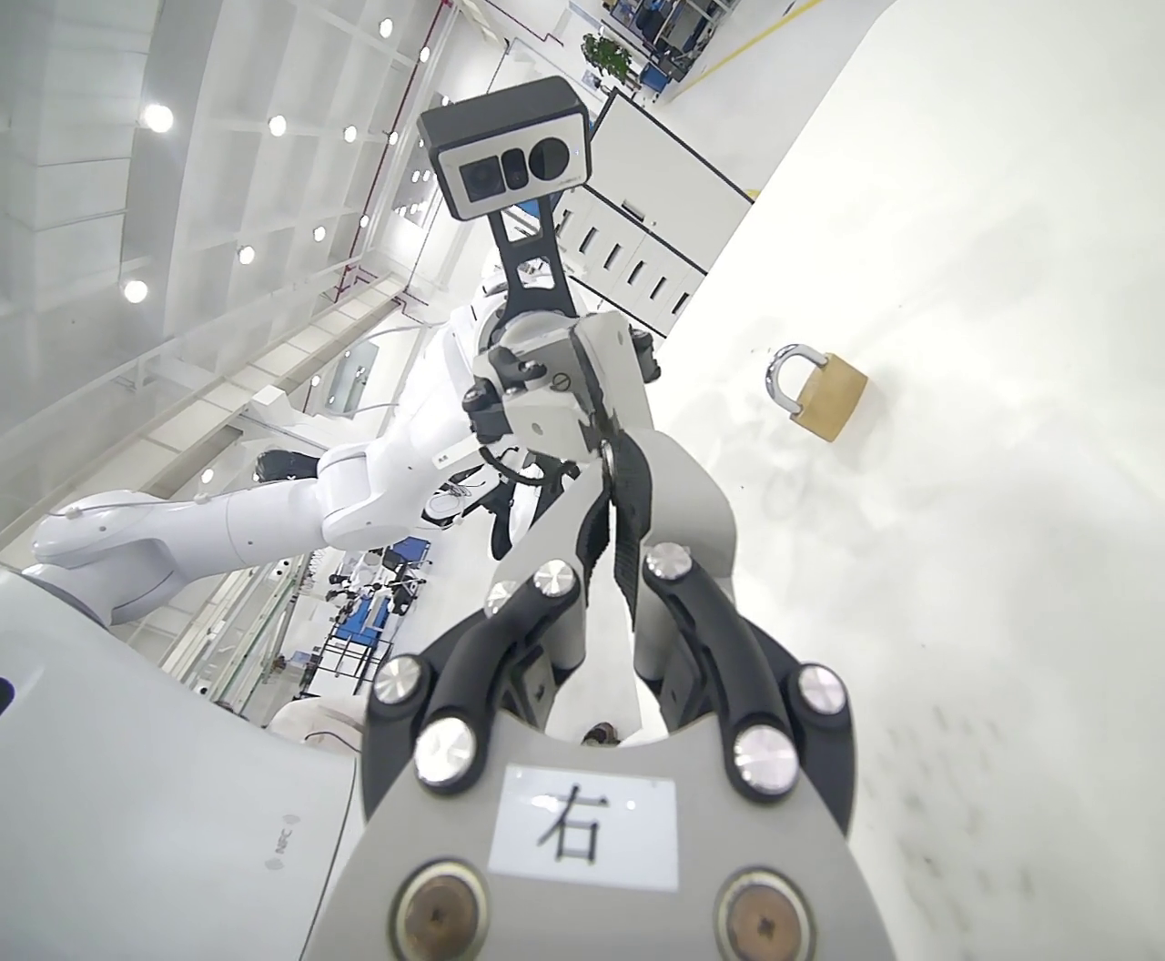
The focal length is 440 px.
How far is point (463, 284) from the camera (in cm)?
592.4
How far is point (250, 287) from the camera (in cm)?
444.8
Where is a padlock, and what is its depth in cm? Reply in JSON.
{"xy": [828, 397], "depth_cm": 25.3}
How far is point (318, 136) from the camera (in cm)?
422.2
